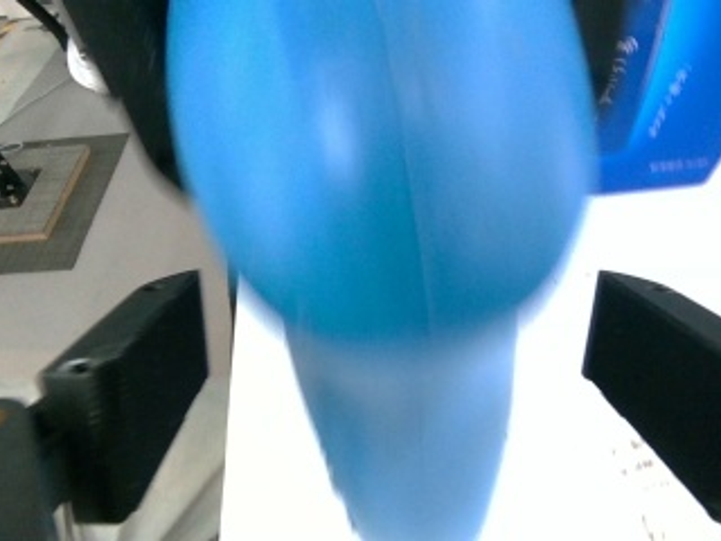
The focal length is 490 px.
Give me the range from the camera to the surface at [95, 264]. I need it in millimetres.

1269 millimetres

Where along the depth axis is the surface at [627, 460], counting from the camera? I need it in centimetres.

27.6 centimetres

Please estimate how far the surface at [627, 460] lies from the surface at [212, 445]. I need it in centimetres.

32.1 centimetres

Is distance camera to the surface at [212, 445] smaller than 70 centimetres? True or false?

True

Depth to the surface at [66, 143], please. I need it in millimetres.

1627 millimetres

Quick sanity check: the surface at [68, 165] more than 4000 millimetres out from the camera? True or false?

False

